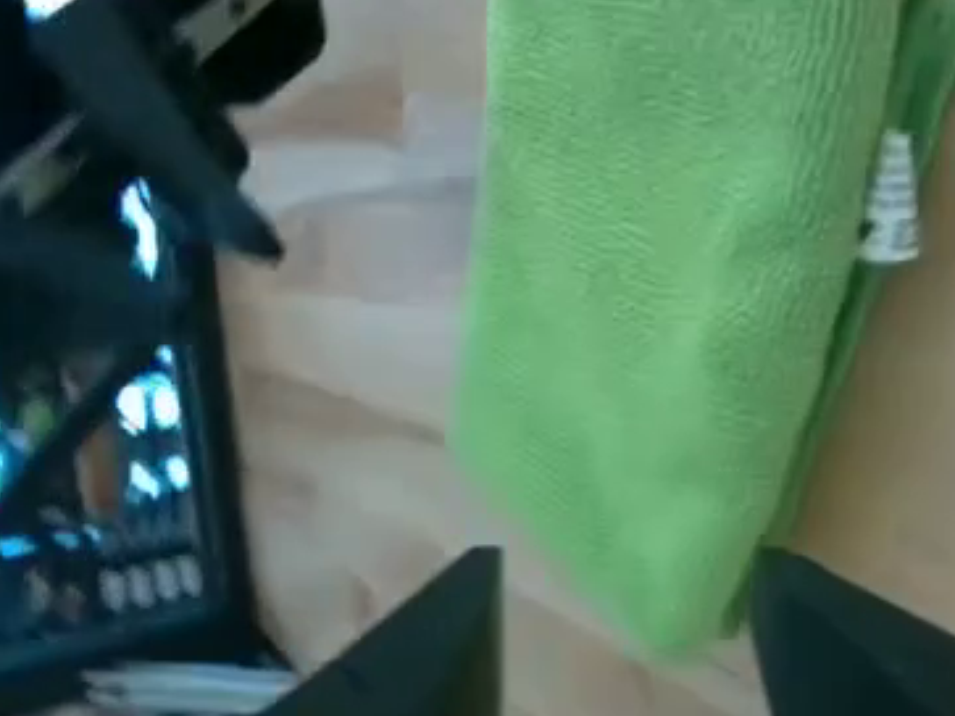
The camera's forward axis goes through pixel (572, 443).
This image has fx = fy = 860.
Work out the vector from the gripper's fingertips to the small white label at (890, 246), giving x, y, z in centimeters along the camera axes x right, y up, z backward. 4.5, 5.2, -3.8
